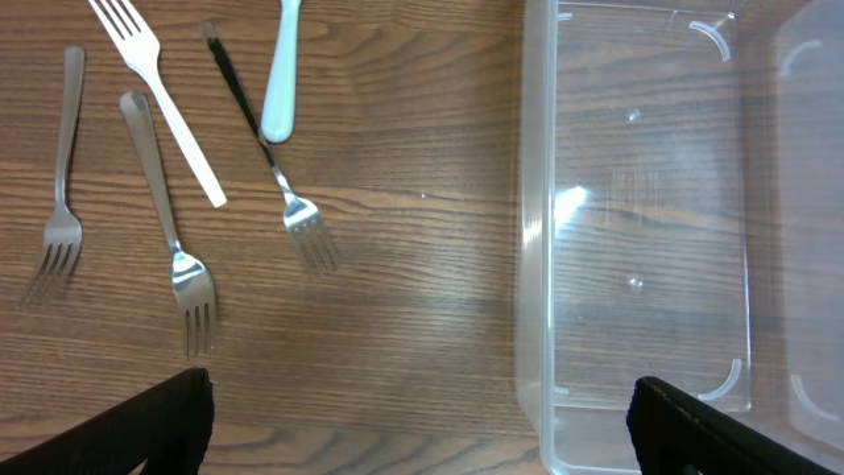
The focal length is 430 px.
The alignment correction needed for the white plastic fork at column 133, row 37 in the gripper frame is 8.1 in to the left and 2.7 in up.
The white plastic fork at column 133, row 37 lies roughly 13.5 in from the fingertips.
